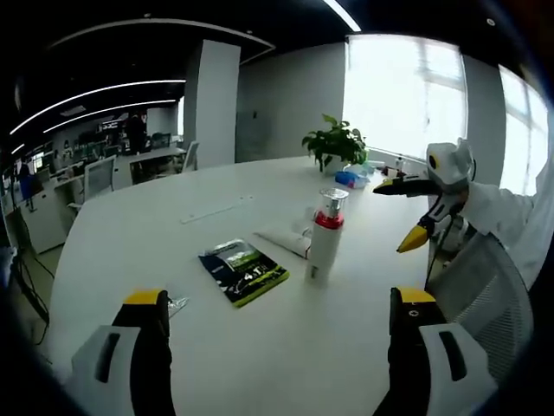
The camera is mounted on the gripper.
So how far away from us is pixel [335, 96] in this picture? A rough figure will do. Roughly 2.3 metres
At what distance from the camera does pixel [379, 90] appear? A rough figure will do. Roughly 1.9 metres
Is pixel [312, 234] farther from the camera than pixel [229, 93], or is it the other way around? Pixel [229, 93]
